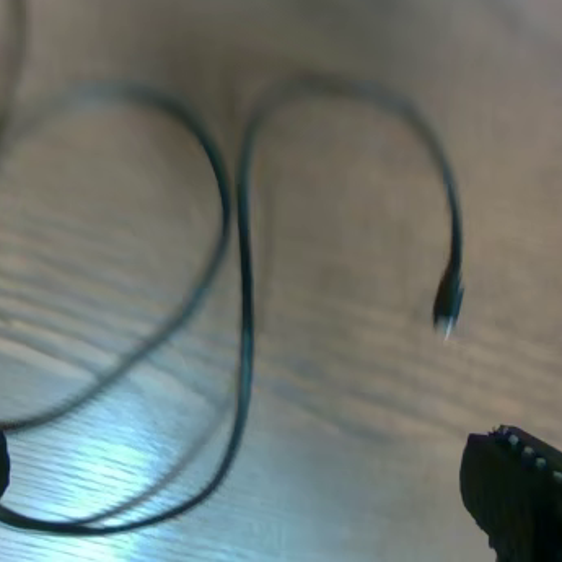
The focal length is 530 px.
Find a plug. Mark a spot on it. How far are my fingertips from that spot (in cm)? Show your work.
Where the fingertips would meet: pixel (233, 457), depth ≈ 9.5 cm
Plug: pixel (450, 290), depth ≈ 27.8 cm
Forward = object depth − fingertip depth = 27.8 − 9.5 = 18.3 cm
Right of the fingertips ≈ 11.2 cm
Down from the fingertips ≈ -2.3 cm
Straight-line distance = √(forward² + right² + down²) = √(18.3² + 11.2² + (-2.3)²) = 21.6 cm
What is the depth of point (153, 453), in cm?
26.9
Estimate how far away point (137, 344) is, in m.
0.266
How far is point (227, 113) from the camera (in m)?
0.265
